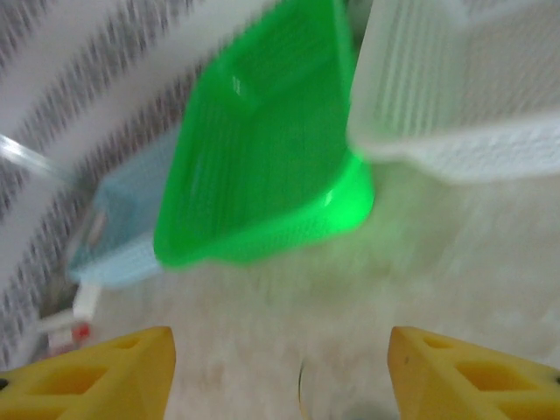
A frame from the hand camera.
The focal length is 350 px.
For the green plastic basket at 267,179 and the white basket at 456,89, the object closer to the fingertips of the gripper is the white basket.
direction to move the green plastic basket at 267,179 to reach the blue basket at 121,254, left or right: left
Relative to the white basket at 456,89, the blue basket at 121,254 in camera depth is farther.
The way the white basket at 456,89 must go, vertically in the frame, to land at the blue basket at 121,254 is down.
